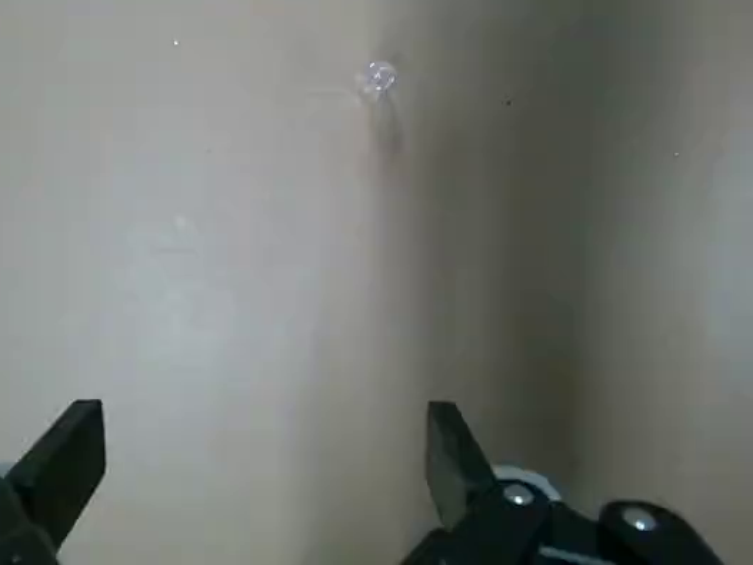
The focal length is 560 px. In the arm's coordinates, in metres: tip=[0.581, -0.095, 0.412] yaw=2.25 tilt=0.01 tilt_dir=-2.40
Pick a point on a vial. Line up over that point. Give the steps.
Vial: pixel (377, 77)
Where the gripper would land: (297, 230)
Offset right in the image ≈ 0.081 m
Offset up in the image ≈ 0.150 m
Image right, in the arm's axes = (cos(yaw), sin(yaw)) = (cos(2.25), sin(2.25)) = (-0.628, 0.778)
Image up, in the arm's axes = (-sin(yaw), cos(yaw)) = (-0.778, -0.628)
Move = offset right × image right + offset up × image up = 0.081 × (-0.628, 0.778) + 0.150 × (-0.778, -0.628) = (-0.168, -0.031) m
Target = tip + move = (0.581, -0.095) + (-0.168, -0.031) = (0.413, -0.126) m
Distance to move = √((-0.168)² + (-0.031)²) = 0.171 m
Lined up to begin with (within 0.02 m)? 0.171 ≥ 0.02, so no
